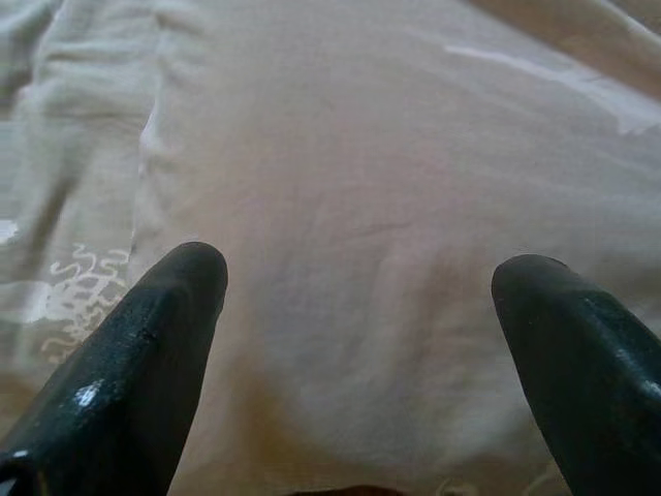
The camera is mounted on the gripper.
The distance from the camera to pixel (592,353) is 6.5 cm.
Relative to the camera, pixel (70,175) sits at a depth of 23.1 cm.
Pixel (448,331) sits 13.3 cm from the camera.
Relative to the camera, pixel (481,218) sits at a depth of 13.9 cm.
Along the camera's viewing axis, pixel (120,185) is 23.2 cm out.
